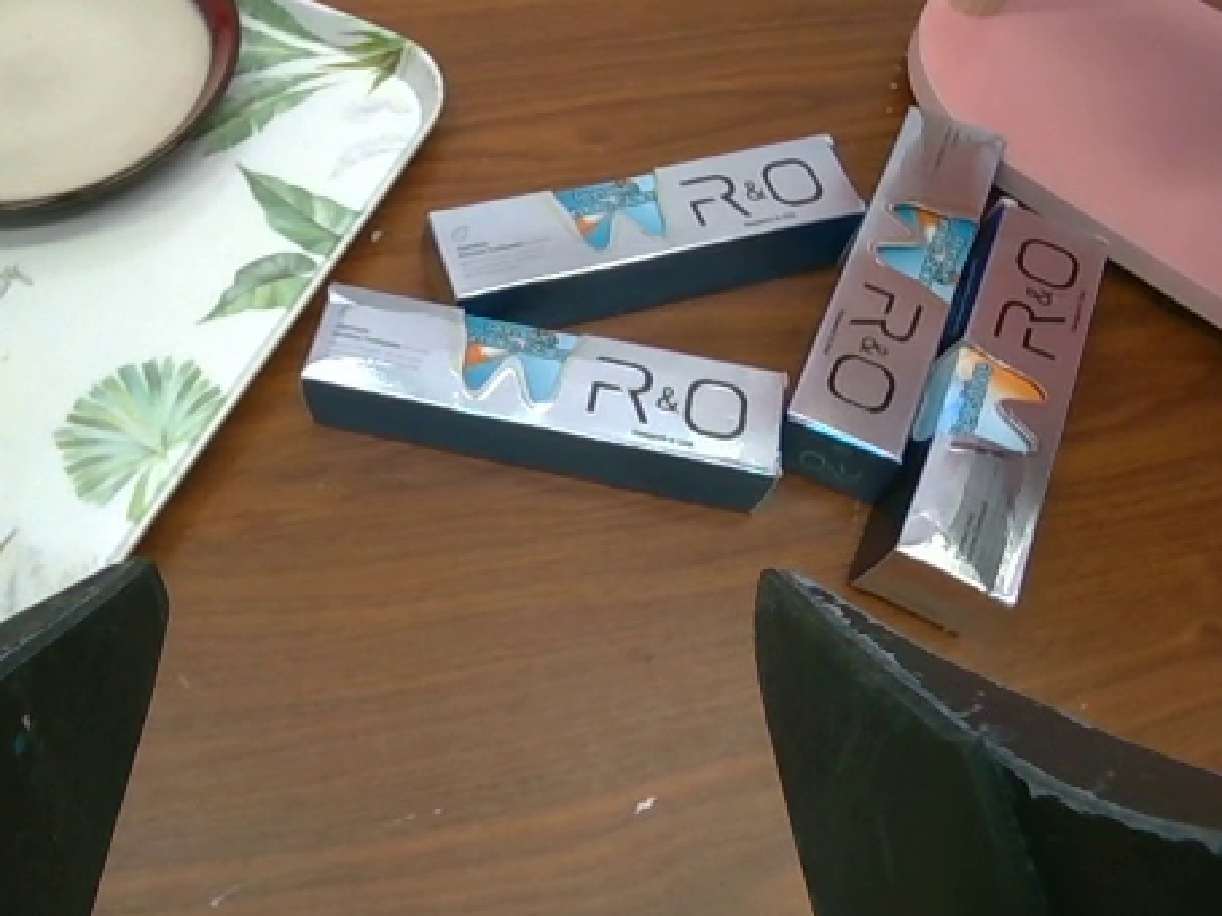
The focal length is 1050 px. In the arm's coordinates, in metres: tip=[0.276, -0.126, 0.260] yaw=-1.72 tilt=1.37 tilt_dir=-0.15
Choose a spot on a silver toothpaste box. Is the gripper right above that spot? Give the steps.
Silver toothpaste box: at (672, 425)
Going straight down, the gripper lands at: (462, 854)
Offset right in the image ≈ 0.078 m
Offset up in the image ≈ 0.147 m
Image right, in the arm's axes = (cos(yaw), sin(yaw)) = (cos(-1.72), sin(-1.72)) = (-0.149, -0.989)
Image up, in the arm's axes = (-sin(yaw), cos(yaw)) = (0.989, -0.149)
Move = offset right × image right + offset up × image up = 0.078 × (-0.149, -0.989) + 0.147 × (0.989, -0.149) = (0.134, -0.099) m
Target = tip + move = (0.276, -0.126) + (0.134, -0.099) = (0.410, -0.225) m
Distance to move = √(0.134² + (-0.099)²) = 0.167 m
Lined up (within 0.02 m)? 0.167 ≥ 0.02, so no
